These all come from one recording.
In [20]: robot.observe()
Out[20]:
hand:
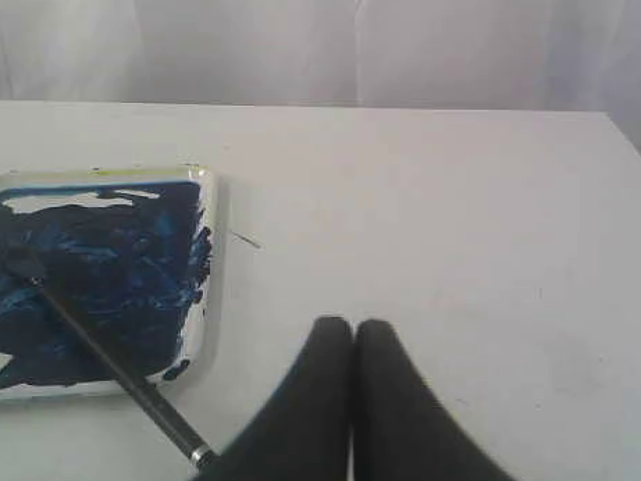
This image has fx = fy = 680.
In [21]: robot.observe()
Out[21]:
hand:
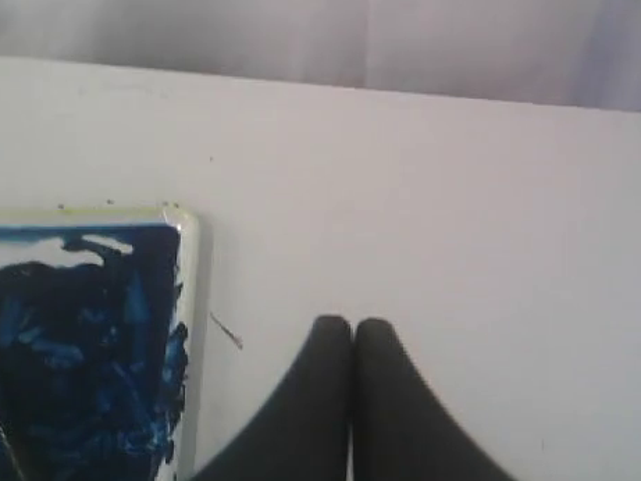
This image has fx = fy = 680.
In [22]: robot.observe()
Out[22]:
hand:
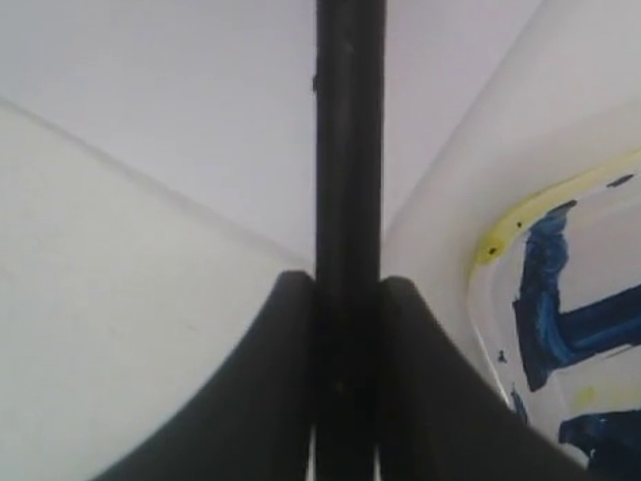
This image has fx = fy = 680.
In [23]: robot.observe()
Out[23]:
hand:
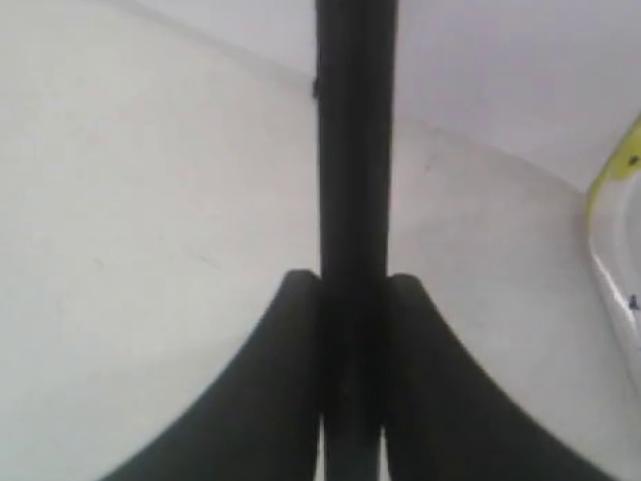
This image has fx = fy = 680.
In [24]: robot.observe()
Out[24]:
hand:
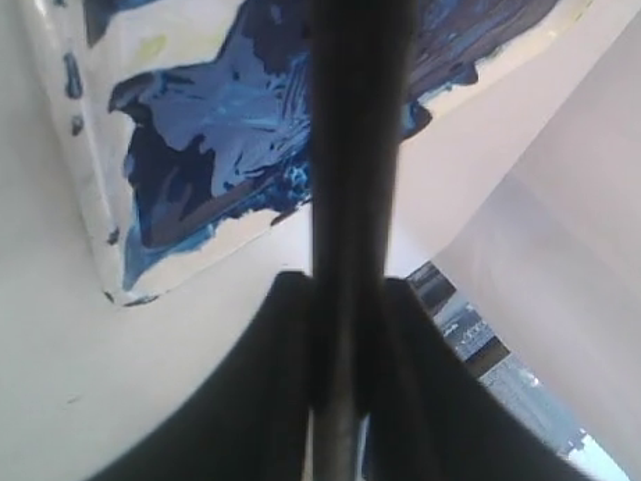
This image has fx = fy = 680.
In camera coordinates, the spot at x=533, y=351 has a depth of 772 millimetres.
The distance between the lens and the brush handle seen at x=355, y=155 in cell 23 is 98 millimetres.
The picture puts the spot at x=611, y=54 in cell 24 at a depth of 542 millimetres.
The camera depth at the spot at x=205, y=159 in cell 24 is 198 millimetres.
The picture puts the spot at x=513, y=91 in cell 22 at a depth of 183 millimetres.
